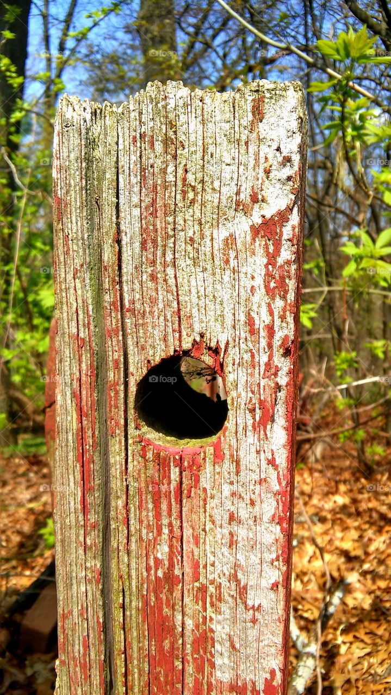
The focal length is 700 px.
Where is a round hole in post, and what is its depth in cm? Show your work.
Pixel: (181, 402)
Edges: (137, 386), (226, 417)
Span in the image = sqrt((226 - 137)**2 + (417 - 386)**2) = 94 px
Real span ~ 4.2 cm
Depth = focal length * real span / span in the image = 700 * 4.2 / 94 = 31.3 cm
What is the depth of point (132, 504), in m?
0.277
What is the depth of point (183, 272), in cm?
26.3
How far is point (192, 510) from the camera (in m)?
0.270
